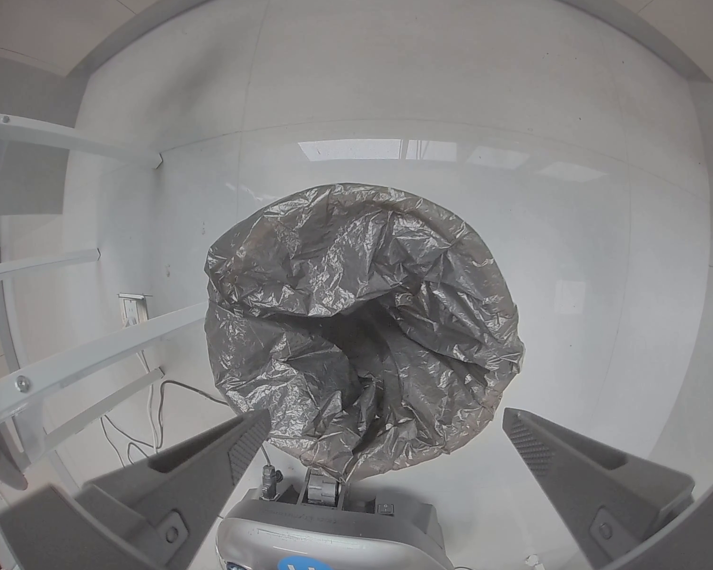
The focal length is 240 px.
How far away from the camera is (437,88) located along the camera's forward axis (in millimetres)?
345

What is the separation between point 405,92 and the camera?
1.163 ft

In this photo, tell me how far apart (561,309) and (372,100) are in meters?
0.52

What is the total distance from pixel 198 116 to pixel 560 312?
831 millimetres

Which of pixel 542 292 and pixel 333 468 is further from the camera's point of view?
pixel 542 292

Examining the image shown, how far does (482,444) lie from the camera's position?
0.43 metres

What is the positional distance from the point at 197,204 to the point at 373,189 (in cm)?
44.4

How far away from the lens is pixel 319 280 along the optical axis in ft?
0.57

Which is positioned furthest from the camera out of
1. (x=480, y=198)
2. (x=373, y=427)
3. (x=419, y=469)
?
(x=419, y=469)

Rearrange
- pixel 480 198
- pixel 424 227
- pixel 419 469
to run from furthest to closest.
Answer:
pixel 419 469 → pixel 480 198 → pixel 424 227

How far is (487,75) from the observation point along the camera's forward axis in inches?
12.84

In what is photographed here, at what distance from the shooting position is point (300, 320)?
202 mm

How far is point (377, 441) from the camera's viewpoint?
7.00 inches

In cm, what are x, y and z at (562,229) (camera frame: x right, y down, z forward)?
(37.7, -10.6, 35.1)

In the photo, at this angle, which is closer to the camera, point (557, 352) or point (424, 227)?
point (424, 227)

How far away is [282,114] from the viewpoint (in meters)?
0.39

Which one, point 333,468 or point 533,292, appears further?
point 533,292

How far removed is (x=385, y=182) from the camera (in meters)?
0.39

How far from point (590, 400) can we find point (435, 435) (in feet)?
1.82

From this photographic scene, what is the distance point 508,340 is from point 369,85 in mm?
453

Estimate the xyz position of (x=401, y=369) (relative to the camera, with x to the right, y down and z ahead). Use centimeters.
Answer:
(4.1, 7.9, 21.7)

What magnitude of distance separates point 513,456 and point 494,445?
7.7 cm

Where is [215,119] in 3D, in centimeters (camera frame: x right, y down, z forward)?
(-29.0, -33.1, 40.3)
